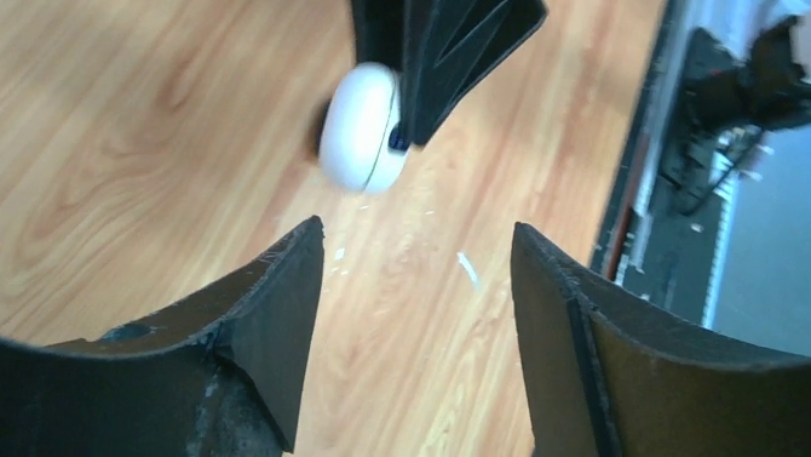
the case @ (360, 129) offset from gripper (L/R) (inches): left by 0.9
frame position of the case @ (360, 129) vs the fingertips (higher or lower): higher
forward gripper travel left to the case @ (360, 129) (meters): 0.060
